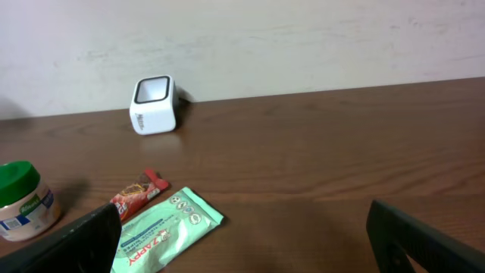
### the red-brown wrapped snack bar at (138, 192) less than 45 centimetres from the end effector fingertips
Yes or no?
yes

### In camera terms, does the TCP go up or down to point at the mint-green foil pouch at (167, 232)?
down

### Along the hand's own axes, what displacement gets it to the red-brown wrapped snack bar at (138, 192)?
left by 14.0 centimetres; down by 13.8 centimetres; forward by 19.7 centimetres

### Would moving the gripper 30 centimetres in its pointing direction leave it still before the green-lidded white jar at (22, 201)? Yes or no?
no

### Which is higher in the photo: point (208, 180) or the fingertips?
point (208, 180)

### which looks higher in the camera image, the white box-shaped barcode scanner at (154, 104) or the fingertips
the white box-shaped barcode scanner at (154, 104)

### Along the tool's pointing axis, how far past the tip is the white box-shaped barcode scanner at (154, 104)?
~39.0 centimetres

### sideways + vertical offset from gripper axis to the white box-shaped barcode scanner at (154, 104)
left by 17.2 centimetres; down by 7.3 centimetres

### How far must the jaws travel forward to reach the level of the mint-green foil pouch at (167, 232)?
~12.7 centimetres

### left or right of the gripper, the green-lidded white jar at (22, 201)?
left

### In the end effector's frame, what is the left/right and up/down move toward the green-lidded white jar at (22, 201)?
left by 25.8 centimetres; down by 11.9 centimetres

